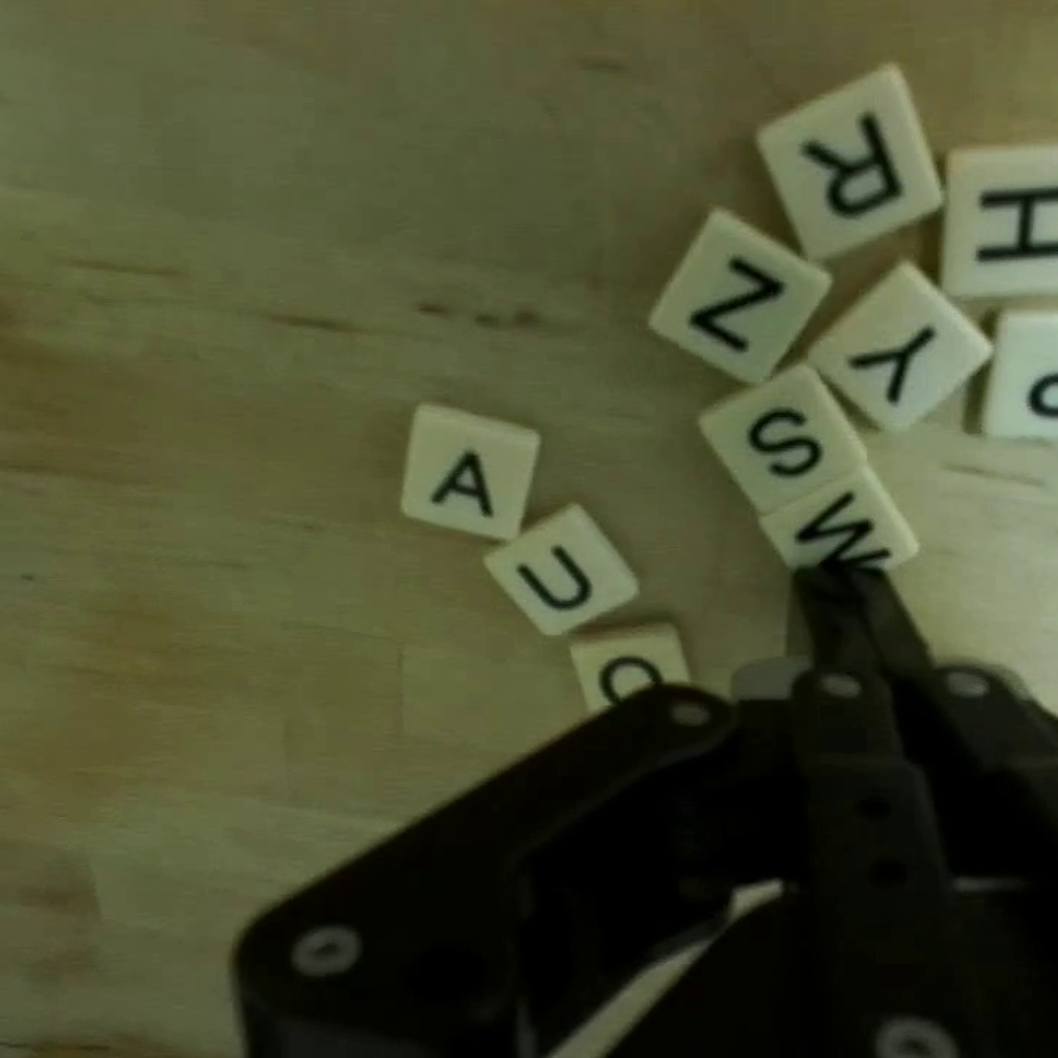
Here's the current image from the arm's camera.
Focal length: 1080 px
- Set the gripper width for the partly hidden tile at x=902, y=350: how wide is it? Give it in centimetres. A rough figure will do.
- 2 cm
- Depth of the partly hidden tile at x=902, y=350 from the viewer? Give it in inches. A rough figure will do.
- 6 in
